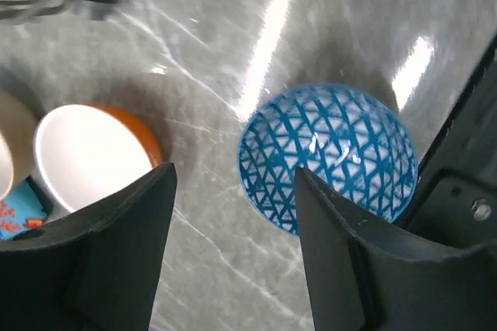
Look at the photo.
Operator: With respect to the gripper, is the blue bowl at (330,158) located on the left or on the right?
Robot: Right.
Operator: How far forward must the end effector still travel before its fingertips come level with the blue bowl at (330,158)? A rough figure will do.
Robot: 8 cm.
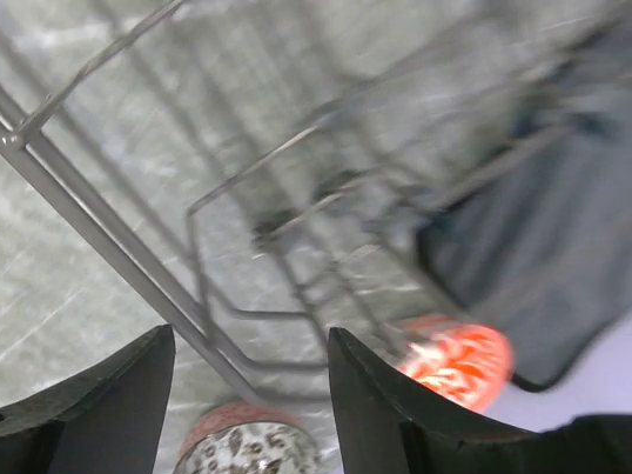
Operator: With respect to the gripper, is the orange-red patterned bowl at (456,359) located on the left or on the right?
Robot: Right.
Operator: How far forward must the end effector still travel before its fingertips come level with the orange-red patterned bowl at (456,359)? A rough figure will do.
Robot: 12 cm.
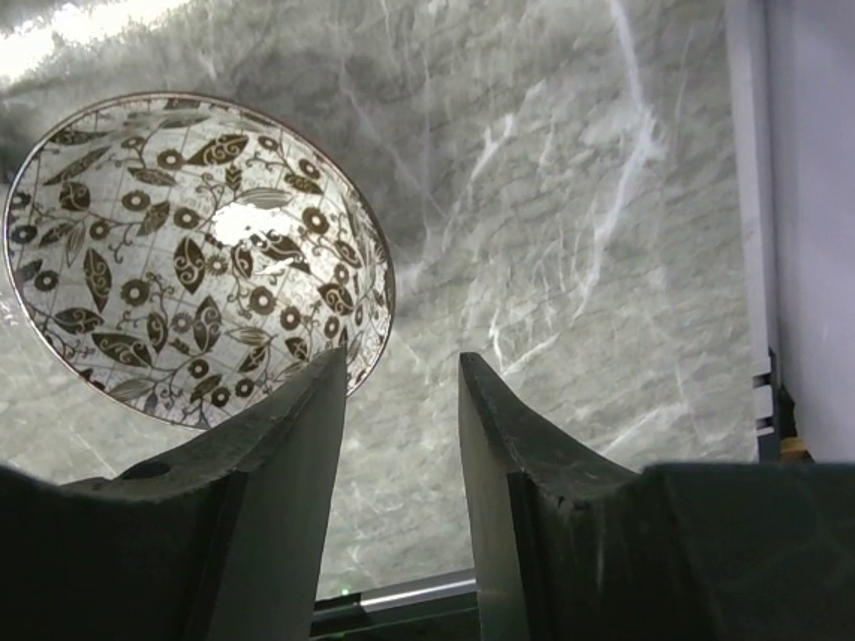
Operator: With respect to the gripper, is the speckled bowl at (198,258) located on the left or on the right?
Robot: Left.
Operator: How far forward must the end effector still travel before its fingertips come level with the speckled bowl? A rough figure will do.
Robot: 7 cm.
